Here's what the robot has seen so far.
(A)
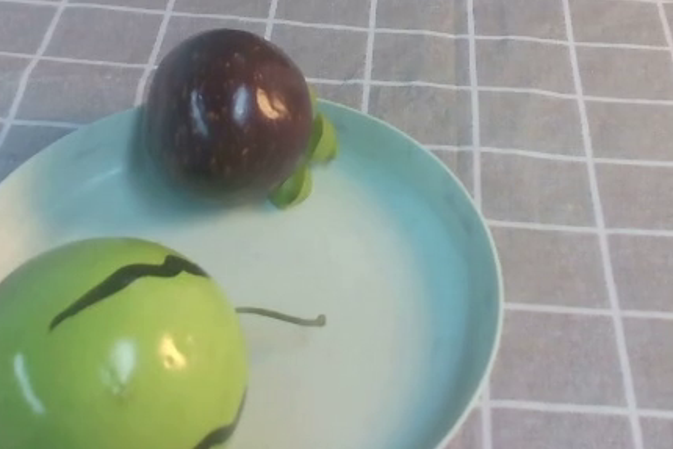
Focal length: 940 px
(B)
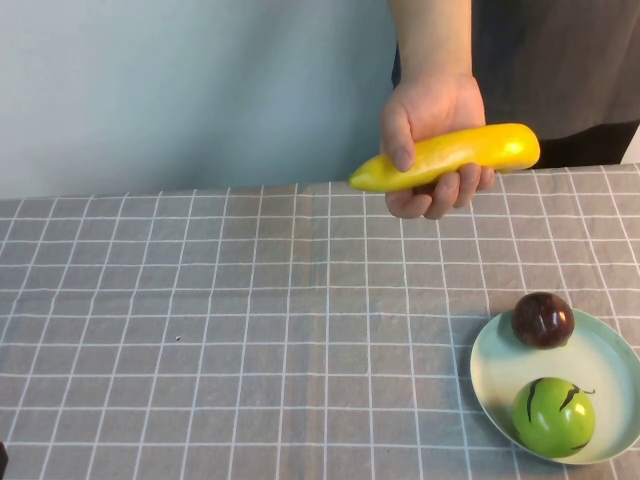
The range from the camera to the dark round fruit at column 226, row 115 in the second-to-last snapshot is 333mm.
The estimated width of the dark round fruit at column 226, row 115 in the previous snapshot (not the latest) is 62mm.
